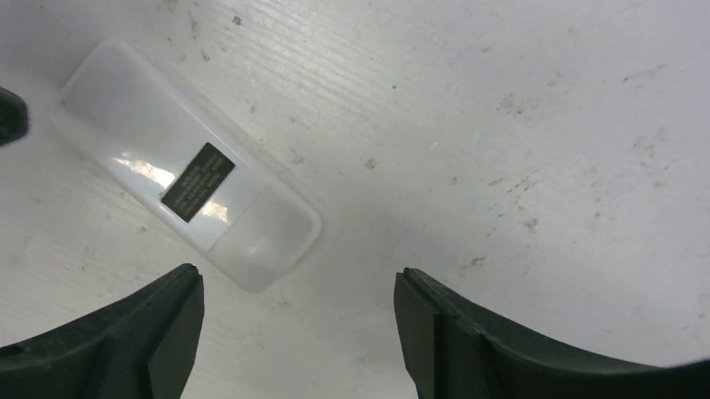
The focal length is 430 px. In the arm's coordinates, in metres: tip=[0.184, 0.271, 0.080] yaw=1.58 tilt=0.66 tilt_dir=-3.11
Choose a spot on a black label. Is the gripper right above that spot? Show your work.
Black label: pixel (188, 193)
Going straight down, the gripper lands at: (302, 232)
Error right in the picture ~ -0.053 m
Error up in the picture ~ 0.019 m
Picture right, in the arm's axes = (cos(yaw), sin(yaw)) = (cos(1.58), sin(1.58)) = (-0.009, 1.000)
Picture up, in the arm's axes = (-sin(yaw), cos(yaw)) = (-1.000, -0.009)
Move = error right * picture right + error up * picture up = -0.053 * (-0.009, 1.000) + 0.019 * (-1.000, -0.009) = (-0.019, -0.053) m
Target = tip + move = (0.184, 0.271) + (-0.019, -0.053) = (0.165, 0.218) m
Distance to move = sqrt((-0.019)**2 + (-0.053)**2) = 0.056 m
Lined up (within 0.02 m)? 0.056 >= 0.02, so no
